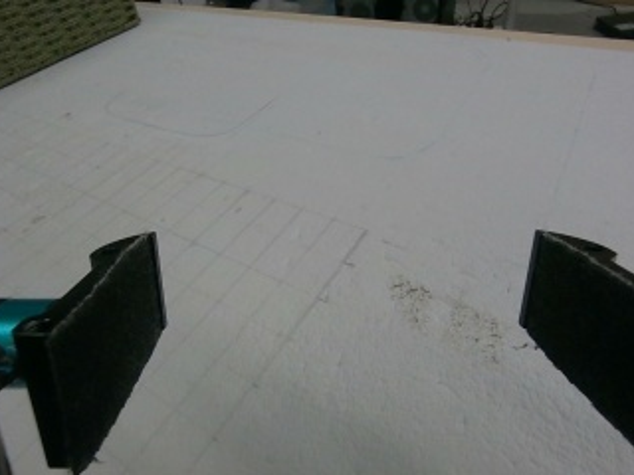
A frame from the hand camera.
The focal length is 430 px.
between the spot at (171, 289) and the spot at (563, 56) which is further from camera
spot at (563, 56)
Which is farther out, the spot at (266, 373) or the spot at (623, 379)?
spot at (266, 373)
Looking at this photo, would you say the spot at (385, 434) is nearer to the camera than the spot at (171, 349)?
Yes.
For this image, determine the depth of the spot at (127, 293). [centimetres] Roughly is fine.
8
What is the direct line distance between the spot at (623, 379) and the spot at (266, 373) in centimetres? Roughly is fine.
12
